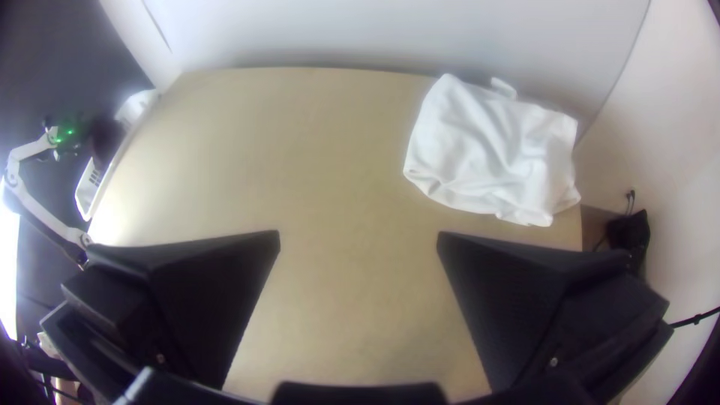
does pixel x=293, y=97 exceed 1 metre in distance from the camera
no

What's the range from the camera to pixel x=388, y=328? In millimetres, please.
About 299 millimetres from the camera.

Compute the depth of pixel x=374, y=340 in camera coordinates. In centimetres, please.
The depth is 29.1 centimetres.

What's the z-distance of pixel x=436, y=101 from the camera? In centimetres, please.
Around 41.7 centimetres.

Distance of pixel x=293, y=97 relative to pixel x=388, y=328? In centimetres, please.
Estimated: 49.3 centimetres.

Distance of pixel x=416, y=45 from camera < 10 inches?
no

